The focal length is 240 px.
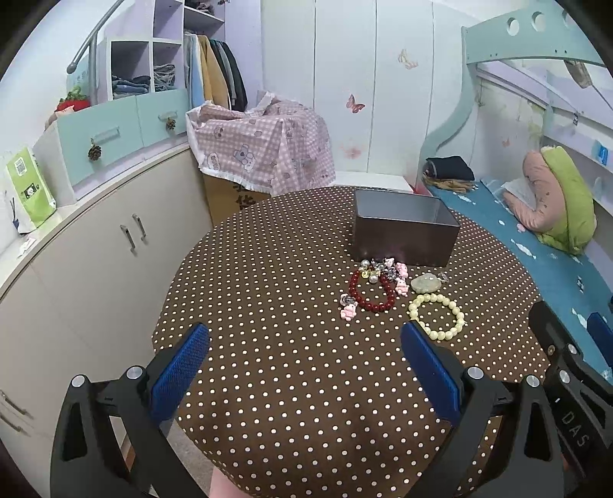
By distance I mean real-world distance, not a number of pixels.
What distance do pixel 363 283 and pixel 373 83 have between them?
1555 mm

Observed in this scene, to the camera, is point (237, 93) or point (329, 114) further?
point (329, 114)

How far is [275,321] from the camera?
0.246 metres

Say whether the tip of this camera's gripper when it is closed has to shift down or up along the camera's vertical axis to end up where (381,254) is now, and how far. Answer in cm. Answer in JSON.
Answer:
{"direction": "up", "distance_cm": 3.8}

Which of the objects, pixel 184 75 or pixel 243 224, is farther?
pixel 184 75

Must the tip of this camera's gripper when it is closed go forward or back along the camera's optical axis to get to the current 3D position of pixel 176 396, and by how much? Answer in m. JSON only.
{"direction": "back", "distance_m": 0.063}

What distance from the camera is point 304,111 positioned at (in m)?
1.174

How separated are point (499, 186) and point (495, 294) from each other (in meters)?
1.648

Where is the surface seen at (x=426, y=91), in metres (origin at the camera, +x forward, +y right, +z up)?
(1.172, 0.804, 1.124)

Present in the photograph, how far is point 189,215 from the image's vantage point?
99.9 centimetres

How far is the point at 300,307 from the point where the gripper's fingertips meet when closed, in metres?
0.133

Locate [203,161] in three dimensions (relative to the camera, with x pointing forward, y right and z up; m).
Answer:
(0.933, -0.474, 0.433)

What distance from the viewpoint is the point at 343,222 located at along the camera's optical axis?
40.6 cm

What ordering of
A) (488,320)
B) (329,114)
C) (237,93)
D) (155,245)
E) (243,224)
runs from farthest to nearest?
(329,114) → (237,93) → (155,245) → (243,224) → (488,320)

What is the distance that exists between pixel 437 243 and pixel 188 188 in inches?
40.42

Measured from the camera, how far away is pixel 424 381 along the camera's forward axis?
78mm

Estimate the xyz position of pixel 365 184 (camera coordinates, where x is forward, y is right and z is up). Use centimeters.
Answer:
(142.5, 36.0, 46.0)

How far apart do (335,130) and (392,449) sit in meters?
1.700

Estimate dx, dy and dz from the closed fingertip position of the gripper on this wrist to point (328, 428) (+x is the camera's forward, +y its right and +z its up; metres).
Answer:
(0.025, 0.016, -0.104)

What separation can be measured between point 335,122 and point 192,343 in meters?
1.680

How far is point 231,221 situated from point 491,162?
1.926 m

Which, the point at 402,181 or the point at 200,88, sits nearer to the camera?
the point at 200,88

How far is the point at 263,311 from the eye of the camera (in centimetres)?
25.7

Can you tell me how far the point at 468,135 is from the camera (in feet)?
4.164

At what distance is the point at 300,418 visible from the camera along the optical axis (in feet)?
0.536

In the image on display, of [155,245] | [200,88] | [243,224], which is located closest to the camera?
[243,224]

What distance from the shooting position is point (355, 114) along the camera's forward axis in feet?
4.551
